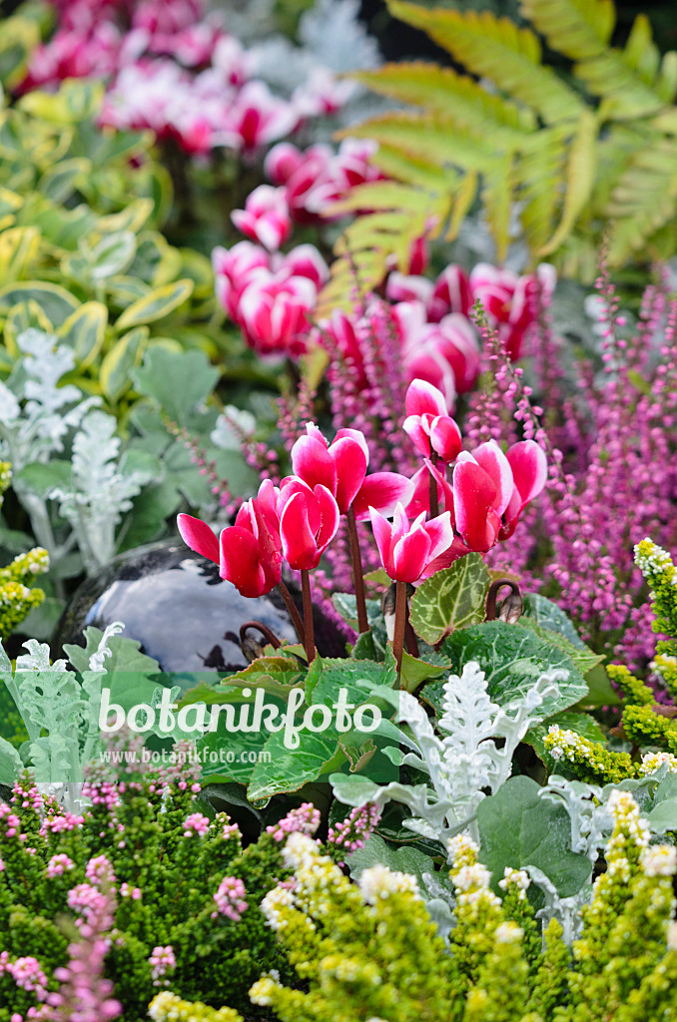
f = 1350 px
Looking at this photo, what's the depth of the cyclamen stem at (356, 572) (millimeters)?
Around 538 mm.
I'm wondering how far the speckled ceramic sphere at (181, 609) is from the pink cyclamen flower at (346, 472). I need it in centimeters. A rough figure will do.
Around 13 cm.
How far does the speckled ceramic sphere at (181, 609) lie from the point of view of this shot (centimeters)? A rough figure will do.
Around 60 cm.
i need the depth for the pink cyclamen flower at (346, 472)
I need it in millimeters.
Around 511 mm.
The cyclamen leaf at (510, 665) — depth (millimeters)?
Around 525 mm.
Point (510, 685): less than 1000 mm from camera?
Yep.
